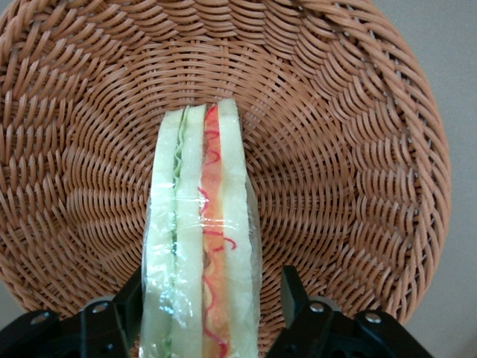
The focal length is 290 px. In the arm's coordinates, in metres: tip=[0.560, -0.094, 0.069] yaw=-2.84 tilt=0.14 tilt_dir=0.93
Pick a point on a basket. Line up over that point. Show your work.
Basket: at (345, 143)
Spot straight below the gripper: (219, 275)
Gap right in the picture ≈ 0.077 m
Gap up in the picture ≈ 0.068 m
Picture right, in the arm's axes = (cos(yaw), sin(yaw)) = (cos(-2.84), sin(-2.84)) = (-0.955, -0.297)
Picture up, in the arm's axes = (-sin(yaw), cos(yaw)) = (0.297, -0.955)
Move = gap right × picture right + gap up × picture up = 0.077 × (-0.955, -0.297) + 0.068 × (0.297, -0.955) = (-0.053, -0.088) m
Goal = tip + move = (0.560, -0.094) + (-0.053, -0.088) = (0.507, -0.182) m
Length of the move = √((-0.053)² + (-0.088)²) = 0.103 m
Already lined up (within 0.02 m)? 0.103 ≥ 0.02, so no
